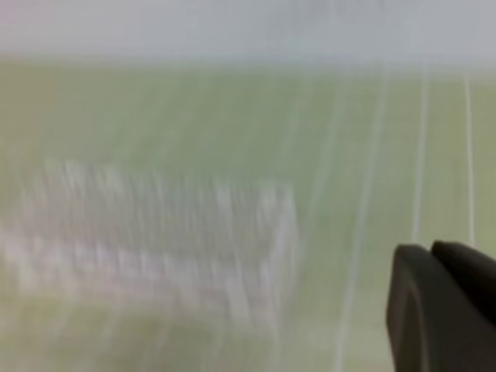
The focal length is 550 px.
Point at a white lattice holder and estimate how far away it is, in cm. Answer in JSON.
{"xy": [247, 297], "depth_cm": 40.3}
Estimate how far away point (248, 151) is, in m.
0.59
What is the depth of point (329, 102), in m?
0.64
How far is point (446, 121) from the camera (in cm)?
59.1
